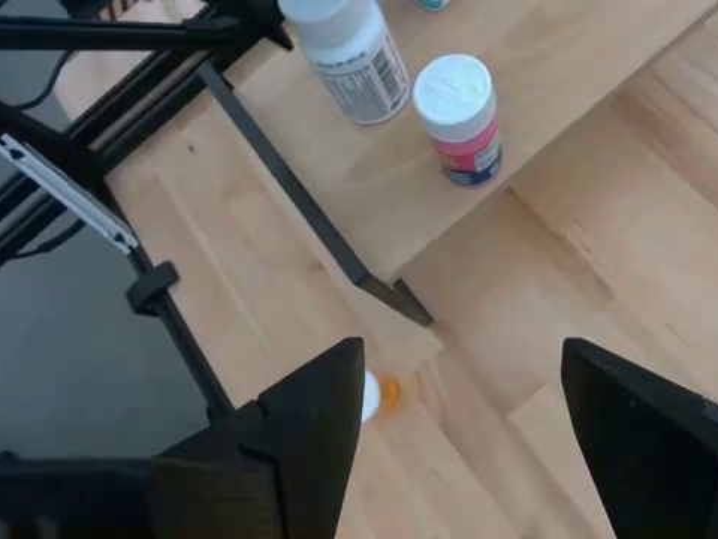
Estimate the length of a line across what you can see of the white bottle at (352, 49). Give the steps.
True span ~ 4.8 cm
Endpoints: (313, 70), (388, 31)
Apparent span = sqrt((388 - 313)**2 + (70 - 31)**2) = 85 px
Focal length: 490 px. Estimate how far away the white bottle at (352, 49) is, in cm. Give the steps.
Distance = focal length * true span / apparent span = 490 * 4.8 / 85 = 27.7 cm
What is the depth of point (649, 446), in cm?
7.2
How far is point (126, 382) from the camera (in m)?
1.440
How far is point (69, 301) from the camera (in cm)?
156.6
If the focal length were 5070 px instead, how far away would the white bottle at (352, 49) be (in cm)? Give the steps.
Distance = focal length * true span / apparent span = 5070 * 4.8 / 85 = 286.3 cm
